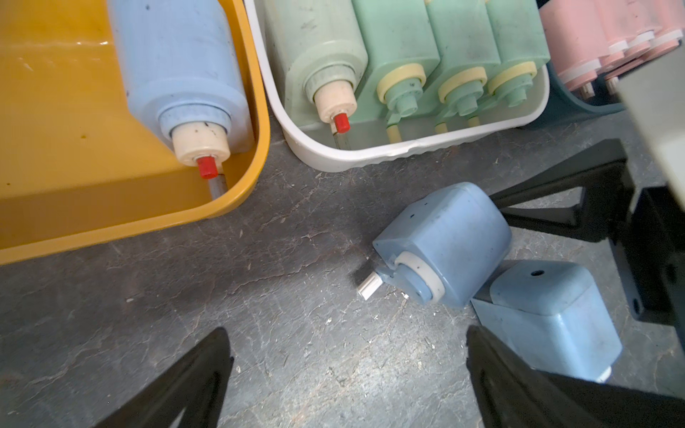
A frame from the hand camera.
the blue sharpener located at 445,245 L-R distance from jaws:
Right 2.4 in
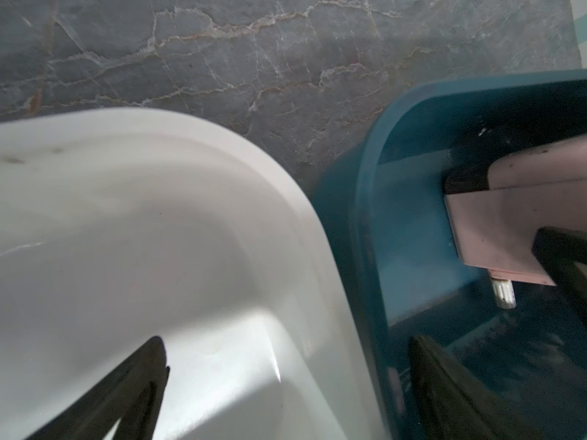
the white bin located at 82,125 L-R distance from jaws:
Left 1.8 in
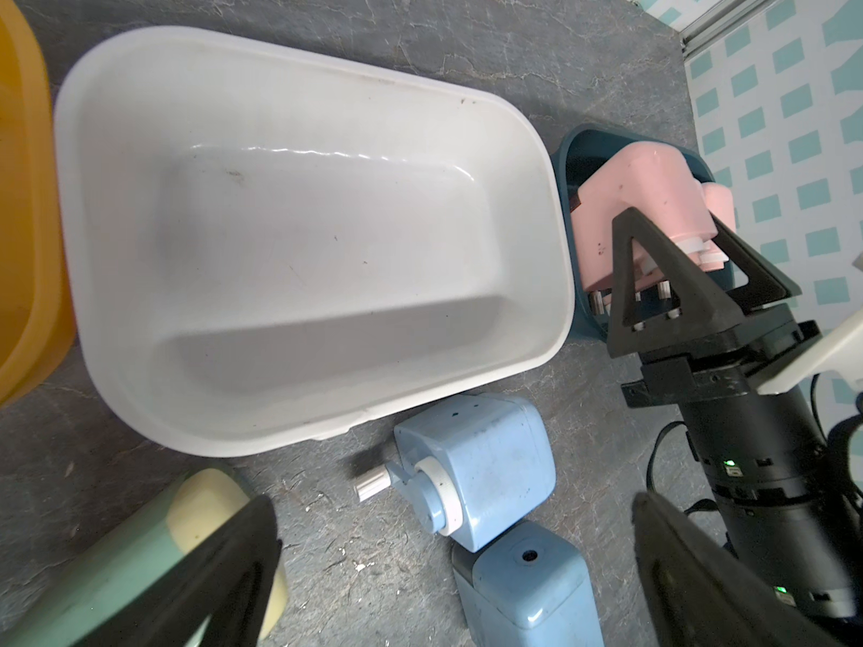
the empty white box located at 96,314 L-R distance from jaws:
Left 4.7 in
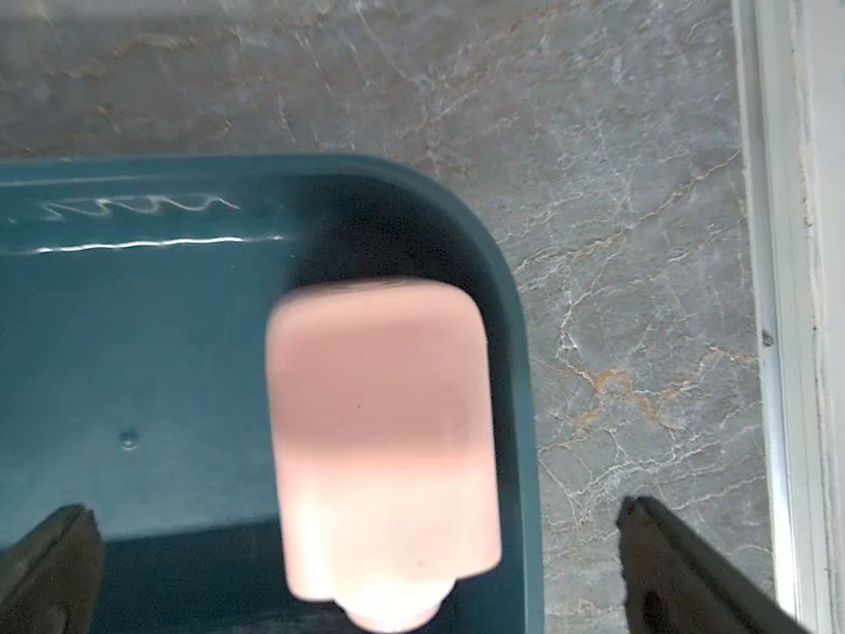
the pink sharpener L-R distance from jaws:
Right 0.2 in
